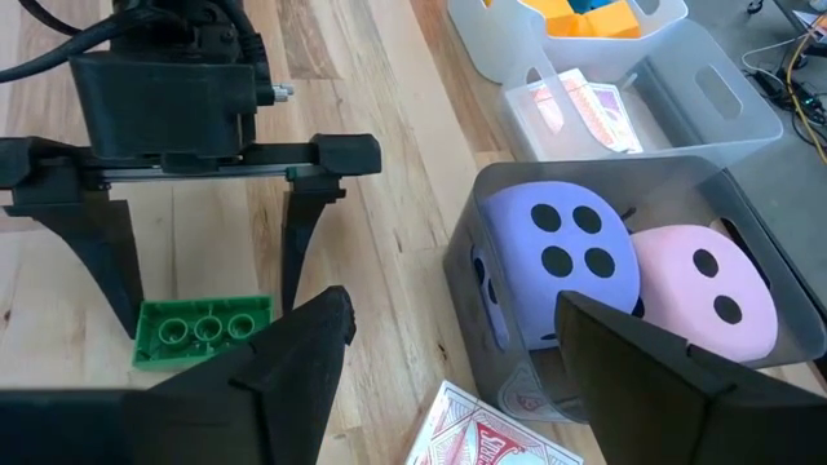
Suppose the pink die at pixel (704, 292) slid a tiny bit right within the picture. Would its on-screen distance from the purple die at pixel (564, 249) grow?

Yes.

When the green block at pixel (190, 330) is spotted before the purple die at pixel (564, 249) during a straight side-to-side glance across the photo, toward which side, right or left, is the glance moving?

Right.

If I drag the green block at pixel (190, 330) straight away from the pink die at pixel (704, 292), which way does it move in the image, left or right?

Left.

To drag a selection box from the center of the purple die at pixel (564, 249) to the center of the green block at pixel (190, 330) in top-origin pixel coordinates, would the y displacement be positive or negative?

Positive.

